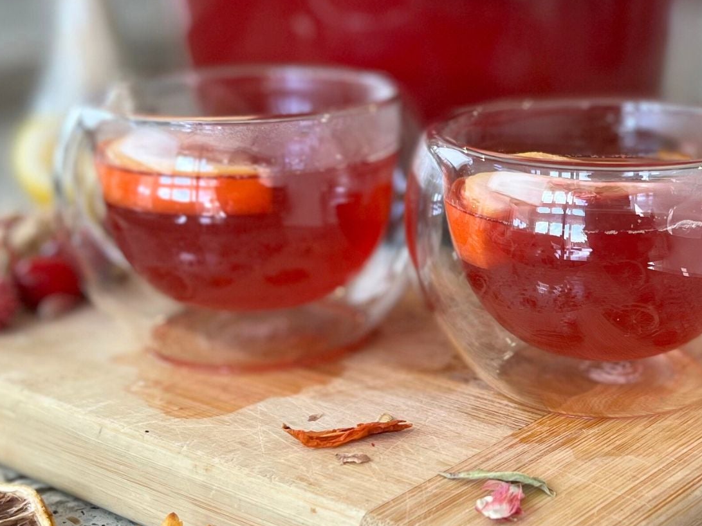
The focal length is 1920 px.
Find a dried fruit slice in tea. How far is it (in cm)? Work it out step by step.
Pixel: (177, 180)
Edge pixels: (97, 163), (270, 197)
Span in the image = √((270 - 97)² + (197 - 163)²) = 176 px
Actual span ≈ 5.6 cm
Distance from the camera = focal length · actual span / span in the image = 1920 · 5.6 / 176 = 61.1 cm
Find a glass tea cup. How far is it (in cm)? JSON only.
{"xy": [612, 246], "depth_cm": 56.4}
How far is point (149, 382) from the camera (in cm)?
62.1
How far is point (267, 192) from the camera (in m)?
0.613
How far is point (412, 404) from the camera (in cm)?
60.4
